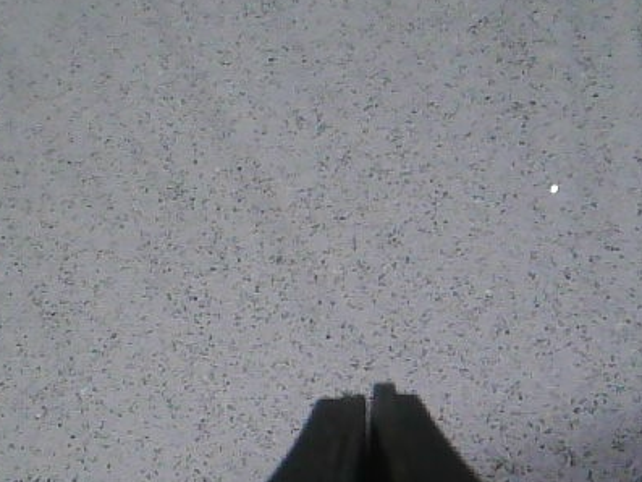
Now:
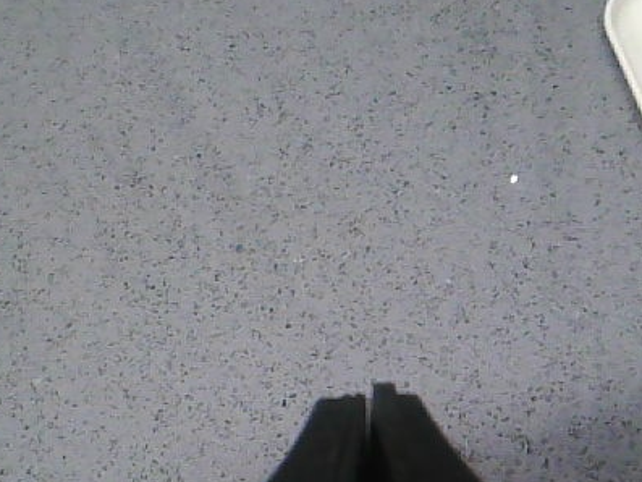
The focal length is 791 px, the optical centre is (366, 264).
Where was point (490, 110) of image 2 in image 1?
[530, 120]
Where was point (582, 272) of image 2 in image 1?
[625, 282]
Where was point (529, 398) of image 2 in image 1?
[572, 410]
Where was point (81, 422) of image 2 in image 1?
[126, 432]
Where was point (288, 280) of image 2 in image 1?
[328, 291]
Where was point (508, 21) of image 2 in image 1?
[547, 31]
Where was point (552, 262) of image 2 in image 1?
[594, 273]
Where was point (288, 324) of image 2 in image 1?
[328, 335]
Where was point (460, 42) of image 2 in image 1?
[498, 53]
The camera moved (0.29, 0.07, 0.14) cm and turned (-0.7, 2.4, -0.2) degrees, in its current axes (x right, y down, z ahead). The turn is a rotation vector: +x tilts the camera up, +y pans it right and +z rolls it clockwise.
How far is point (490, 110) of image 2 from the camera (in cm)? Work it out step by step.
Match in image 1: (530, 120)
Lens distortion: small
Corrected for the turn = (530, 120) rotated by (0.7, -2.4, 0.2) degrees = (497, 112)
Disparity in x = 497 - 490 = 7 px, too small to triangulate
Depth by eye ~ 41.1 cm
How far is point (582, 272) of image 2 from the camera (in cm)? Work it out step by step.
Match in image 1: (625, 282)
Lens distortion: small
Corrected for the turn = (625, 282) rotated by (0.7, -2.4, 0.2) degrees = (589, 273)
Disparity in x = 589 - 582 = 7 px, too small to triangulate
Depth by eye ~ 35.8 cm
